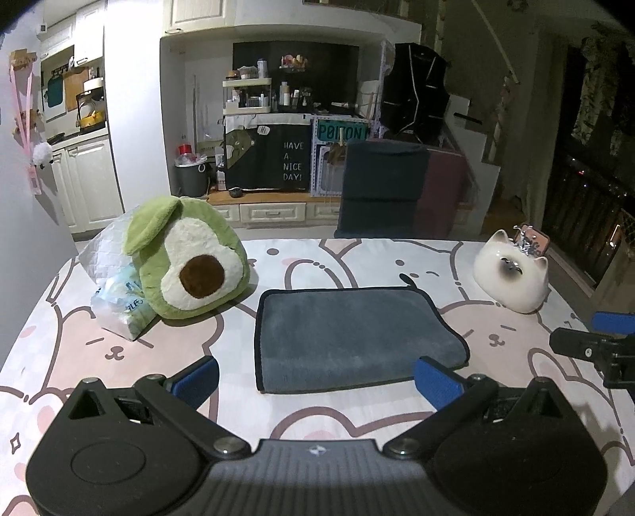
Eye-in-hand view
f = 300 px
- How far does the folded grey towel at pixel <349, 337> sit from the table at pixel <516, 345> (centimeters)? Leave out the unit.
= 29.8
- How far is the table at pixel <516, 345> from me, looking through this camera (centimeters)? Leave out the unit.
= 41.8
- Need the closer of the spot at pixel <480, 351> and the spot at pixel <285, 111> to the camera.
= spot at pixel <480, 351>
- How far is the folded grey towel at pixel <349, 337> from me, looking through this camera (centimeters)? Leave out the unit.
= 40.8
